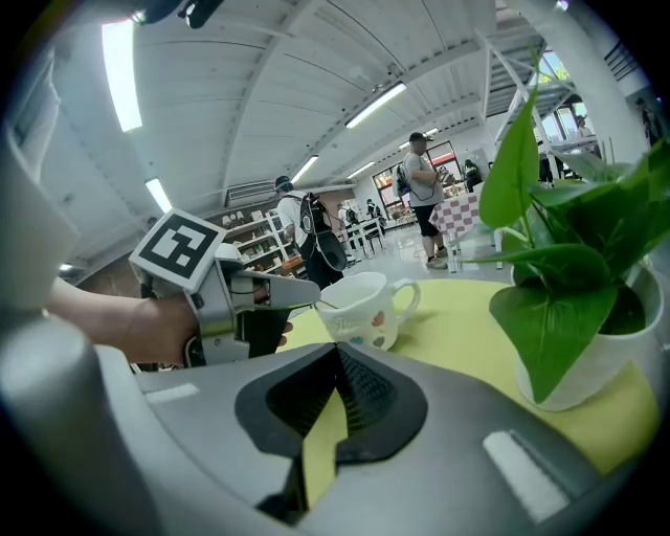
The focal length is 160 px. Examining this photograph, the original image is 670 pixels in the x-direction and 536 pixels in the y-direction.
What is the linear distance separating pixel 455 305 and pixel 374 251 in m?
3.560

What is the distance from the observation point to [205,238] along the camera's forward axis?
0.105 meters

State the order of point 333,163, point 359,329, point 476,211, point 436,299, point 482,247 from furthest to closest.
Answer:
point 333,163 > point 482,247 > point 476,211 > point 436,299 > point 359,329

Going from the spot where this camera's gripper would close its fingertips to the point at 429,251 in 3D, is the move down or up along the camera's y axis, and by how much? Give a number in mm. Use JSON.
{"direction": "up", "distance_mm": 226}

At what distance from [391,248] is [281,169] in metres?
3.267

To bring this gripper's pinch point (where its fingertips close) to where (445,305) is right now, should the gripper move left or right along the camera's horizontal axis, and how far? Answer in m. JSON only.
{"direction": "right", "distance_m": 0.169}

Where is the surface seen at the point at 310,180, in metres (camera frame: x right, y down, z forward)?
(-0.807, -2.575, 4.414)

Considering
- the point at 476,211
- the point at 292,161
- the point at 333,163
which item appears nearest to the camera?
the point at 476,211

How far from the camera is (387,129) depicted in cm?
301.4

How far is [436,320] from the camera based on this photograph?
189 millimetres

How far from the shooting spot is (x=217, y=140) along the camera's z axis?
5.229 feet

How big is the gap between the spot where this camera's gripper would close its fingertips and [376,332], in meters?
0.076

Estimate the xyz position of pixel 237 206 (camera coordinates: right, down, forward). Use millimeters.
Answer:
(-2713, -1599, 3732)

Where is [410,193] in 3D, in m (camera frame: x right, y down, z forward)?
(0.850, -0.835, 1.633)

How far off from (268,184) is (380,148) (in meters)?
3.125

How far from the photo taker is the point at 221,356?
0.099 m

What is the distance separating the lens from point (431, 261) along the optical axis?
71.32 inches

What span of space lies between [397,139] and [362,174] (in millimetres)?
1512

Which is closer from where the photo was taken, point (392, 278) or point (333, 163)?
point (392, 278)

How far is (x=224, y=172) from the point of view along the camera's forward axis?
7.517 ft

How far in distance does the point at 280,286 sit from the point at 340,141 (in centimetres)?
414.2

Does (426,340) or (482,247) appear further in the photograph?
(482,247)

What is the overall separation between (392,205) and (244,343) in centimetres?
504.6

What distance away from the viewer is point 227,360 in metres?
0.102

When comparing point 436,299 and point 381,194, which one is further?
point 381,194

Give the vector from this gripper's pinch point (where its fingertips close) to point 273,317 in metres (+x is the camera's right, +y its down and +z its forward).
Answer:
(-0.062, 0.004, 0.054)

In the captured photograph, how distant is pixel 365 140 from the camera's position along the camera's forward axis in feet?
11.061
